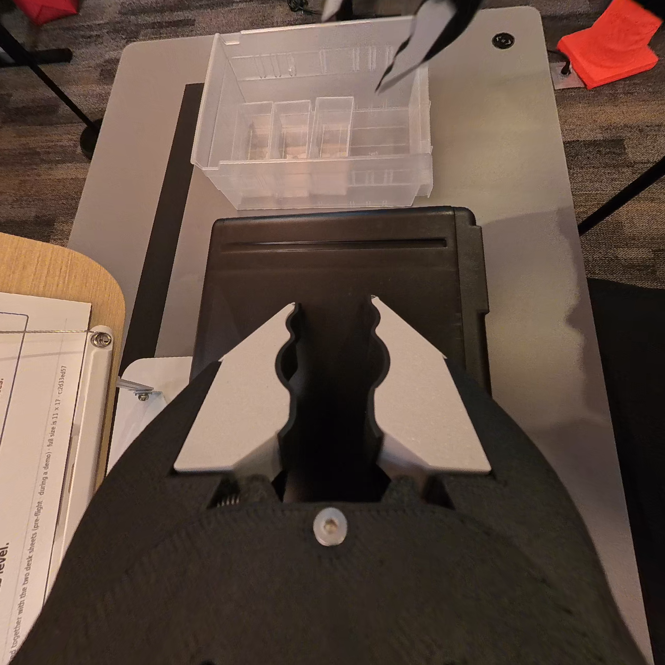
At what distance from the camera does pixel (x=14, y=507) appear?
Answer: About 0.172 m from the camera.
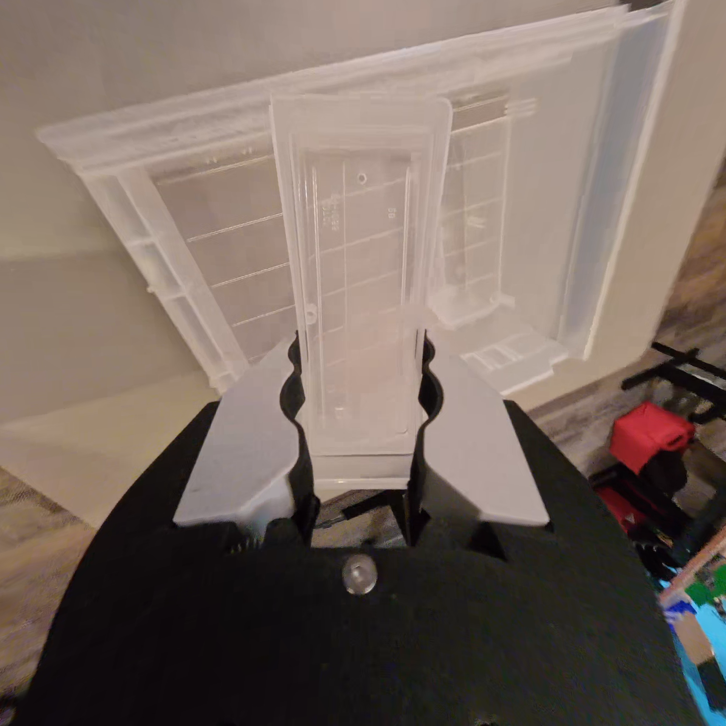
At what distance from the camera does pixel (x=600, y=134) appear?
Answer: About 0.189 m from the camera.
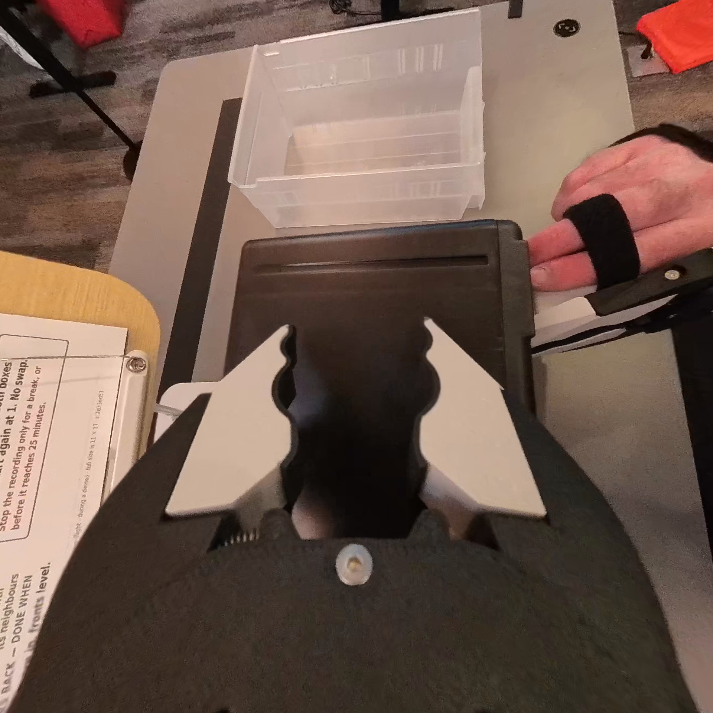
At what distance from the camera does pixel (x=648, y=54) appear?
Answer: About 1.155 m from the camera.
